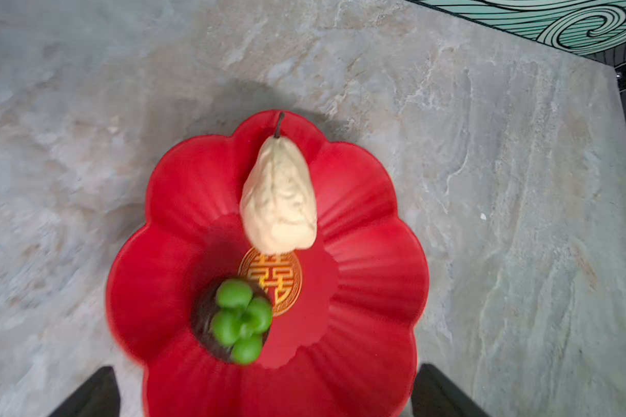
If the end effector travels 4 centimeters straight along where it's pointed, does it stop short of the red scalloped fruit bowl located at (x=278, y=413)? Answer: yep
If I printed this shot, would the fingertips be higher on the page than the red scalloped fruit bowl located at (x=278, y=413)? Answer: yep
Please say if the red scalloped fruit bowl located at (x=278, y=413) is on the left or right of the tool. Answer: right
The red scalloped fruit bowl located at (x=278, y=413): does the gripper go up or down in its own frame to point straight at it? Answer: down
